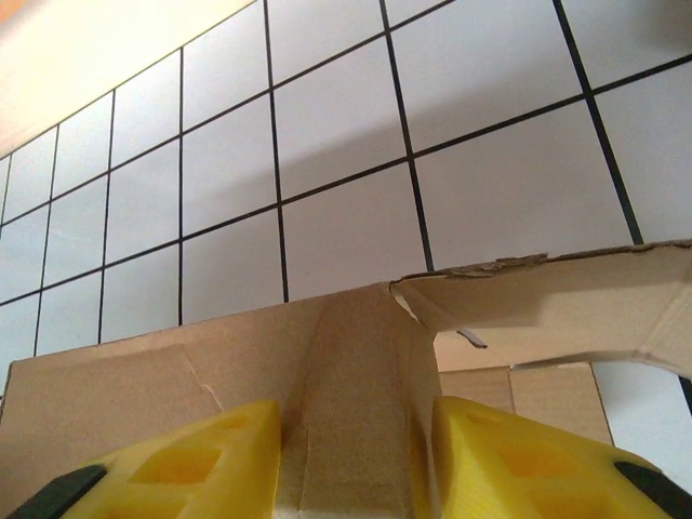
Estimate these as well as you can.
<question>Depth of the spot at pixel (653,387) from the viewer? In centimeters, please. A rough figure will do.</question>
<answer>18 cm.</answer>
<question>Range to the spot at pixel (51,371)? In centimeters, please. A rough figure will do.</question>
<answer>14 cm.</answer>
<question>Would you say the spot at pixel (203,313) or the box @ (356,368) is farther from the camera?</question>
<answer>The spot at pixel (203,313).</answer>
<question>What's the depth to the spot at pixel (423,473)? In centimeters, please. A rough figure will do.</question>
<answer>8 cm.</answer>
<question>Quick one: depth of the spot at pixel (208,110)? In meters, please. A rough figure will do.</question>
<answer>0.37 m.</answer>
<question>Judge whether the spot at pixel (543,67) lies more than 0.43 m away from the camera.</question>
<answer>No.</answer>
